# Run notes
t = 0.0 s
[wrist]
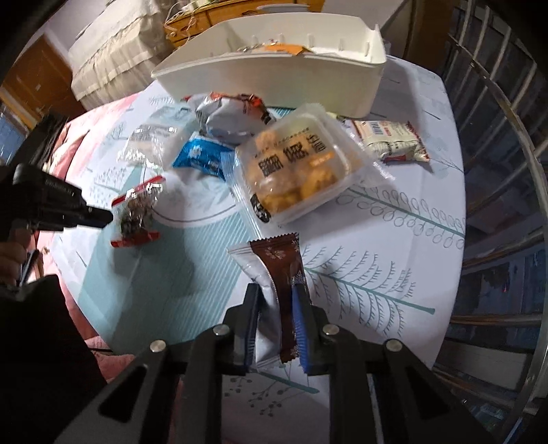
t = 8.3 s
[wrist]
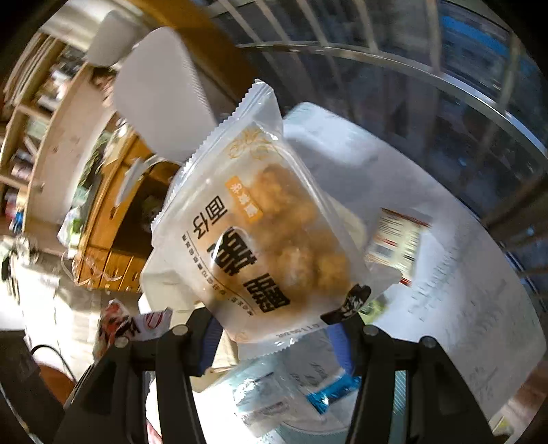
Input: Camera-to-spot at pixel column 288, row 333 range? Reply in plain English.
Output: The estimated depth of the spot at pixel column 288, row 333 from the camera is 3.4 in.
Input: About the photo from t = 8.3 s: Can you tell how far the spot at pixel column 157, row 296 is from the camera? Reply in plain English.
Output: From the lens, the spot at pixel column 157, row 296 is about 13.2 in away.
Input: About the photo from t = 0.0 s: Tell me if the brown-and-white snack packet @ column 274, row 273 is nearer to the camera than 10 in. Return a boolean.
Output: True
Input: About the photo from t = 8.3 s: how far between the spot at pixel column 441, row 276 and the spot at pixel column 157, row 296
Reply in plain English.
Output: The real-world distance between the spot at pixel column 441, row 276 and the spot at pixel column 157, row 296 is approximately 17.7 in.
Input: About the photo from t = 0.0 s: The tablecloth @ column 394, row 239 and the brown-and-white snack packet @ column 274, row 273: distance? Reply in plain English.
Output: The direct distance between the tablecloth @ column 394, row 239 and the brown-and-white snack packet @ column 274, row 273 works out to 4.9 in.
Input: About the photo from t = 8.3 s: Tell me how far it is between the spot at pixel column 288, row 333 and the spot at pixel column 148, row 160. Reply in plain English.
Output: Measured point to point, the spot at pixel column 288, row 333 and the spot at pixel column 148, row 160 are 36.6 in apart.
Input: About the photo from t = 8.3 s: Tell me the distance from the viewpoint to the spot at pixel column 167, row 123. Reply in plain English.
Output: From where the picture was taken, the spot at pixel column 167, row 123 is about 21.7 in away.
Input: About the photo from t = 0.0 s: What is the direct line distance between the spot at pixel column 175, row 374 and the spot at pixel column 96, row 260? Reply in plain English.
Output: The spot at pixel column 175, row 374 and the spot at pixel column 96, row 260 sit about 10.7 in from each other.
